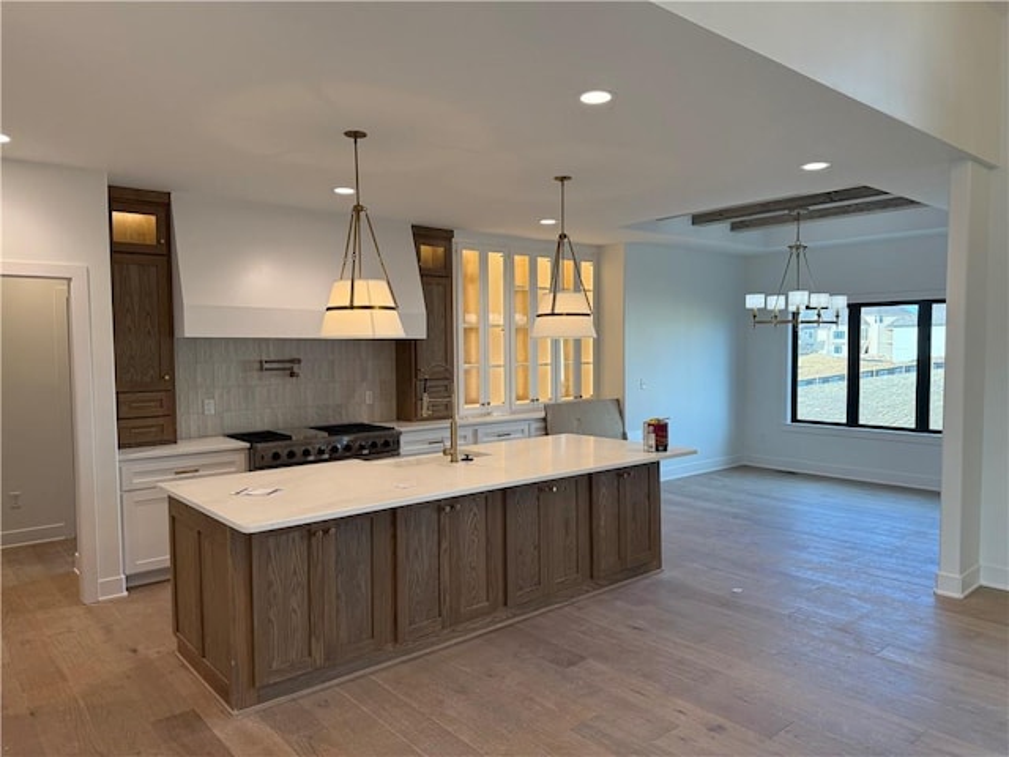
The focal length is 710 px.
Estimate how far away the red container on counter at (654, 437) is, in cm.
459.0
